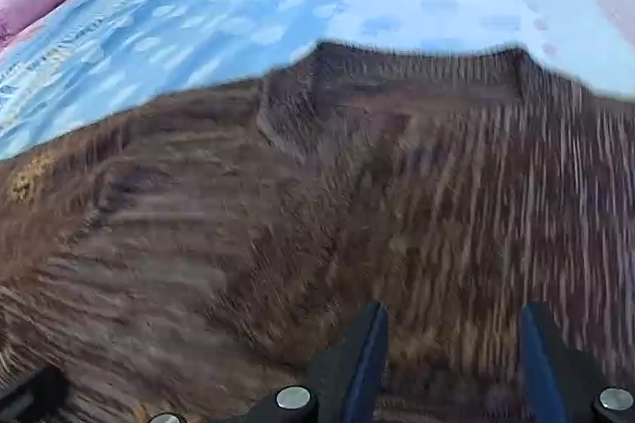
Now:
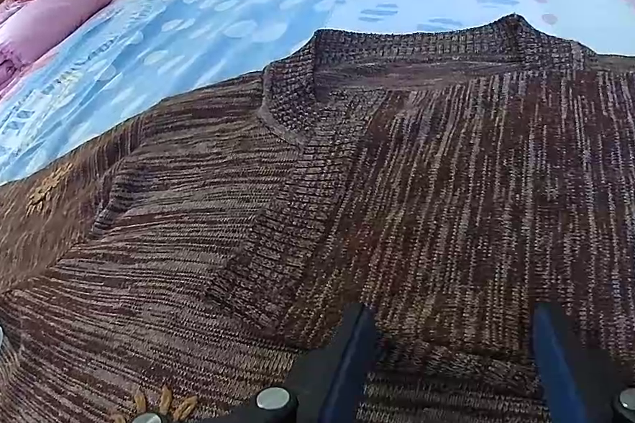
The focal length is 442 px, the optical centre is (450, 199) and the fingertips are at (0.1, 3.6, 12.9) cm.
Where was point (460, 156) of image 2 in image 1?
[462, 189]
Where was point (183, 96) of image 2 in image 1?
[178, 94]
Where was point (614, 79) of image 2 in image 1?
[612, 123]
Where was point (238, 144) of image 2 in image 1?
[237, 154]
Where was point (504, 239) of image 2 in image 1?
[503, 275]
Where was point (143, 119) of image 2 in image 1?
[137, 115]
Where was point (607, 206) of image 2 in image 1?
[601, 249]
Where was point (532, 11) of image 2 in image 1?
[533, 39]
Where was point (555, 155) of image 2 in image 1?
[553, 196]
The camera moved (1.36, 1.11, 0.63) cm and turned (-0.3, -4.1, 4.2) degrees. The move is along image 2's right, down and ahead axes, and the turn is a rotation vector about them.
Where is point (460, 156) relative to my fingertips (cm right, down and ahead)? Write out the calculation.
In image 1: (462, 189)
Lens distortion: small
With the camera's turn undone = (462, 189) rotated by (0.3, 4.1, -4.2) degrees = (493, 185)
Disparity in x = 493 − 460 = 33 px
Pixels from centre = 493 − 450 = 43 px
Depth = (focal length × move right − pixels from centre × move ahead) / disparity = (442 × 1.36 − 43 × 0.63) / 33 = (601.12 − 27.09) / 33 = 574.03 / 33 = 17.4 cm
Right of the camera = (x − centre x) × depth / focal length = (460 − 450) × 17.4 / 442 = 0.4 cm
Down from the camera = (y − centre y) × depth / focal length = (156 − 199) × 17.4 / 442 = -1.7 cm
From the fingertips = (right, down, depth) − fingertips = (0.4, -1.7, 17.4) − (0.1, 3.6, 12.9) = (0.3, -5.3, 4.5) cm
Between the fingers? no
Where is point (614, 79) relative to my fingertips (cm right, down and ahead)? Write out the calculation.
In image 1: (612, 123)
Lens distortion: too large to triangulate
Depth ≈ 18.6 cm
Right of the camera ≈ 7.5 cm
Down from the camera ≈ -5.5 cm
From the fingertips = (right, down, depth) − fingertips = (7.5, -5.5, 18.6) − (0.1, 3.6, 12.9) = (7.4, -9.1, 5.7) cm
Between the fingers? no
